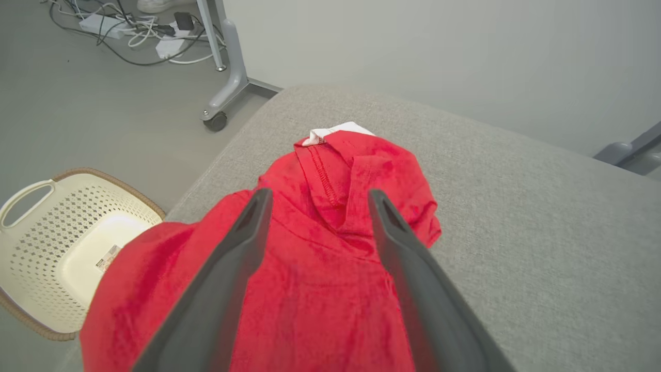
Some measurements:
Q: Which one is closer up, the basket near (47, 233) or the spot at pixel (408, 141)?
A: the spot at pixel (408, 141)
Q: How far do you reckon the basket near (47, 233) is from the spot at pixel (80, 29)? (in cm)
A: about 120.0 cm
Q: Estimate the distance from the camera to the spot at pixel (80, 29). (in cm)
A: about 113.2 cm
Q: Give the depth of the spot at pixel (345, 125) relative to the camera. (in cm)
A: about 27.2 cm
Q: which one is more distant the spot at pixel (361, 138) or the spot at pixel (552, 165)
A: the spot at pixel (552, 165)
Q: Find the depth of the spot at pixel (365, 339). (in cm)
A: about 15.1 cm
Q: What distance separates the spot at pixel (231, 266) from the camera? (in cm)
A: about 6.9 cm
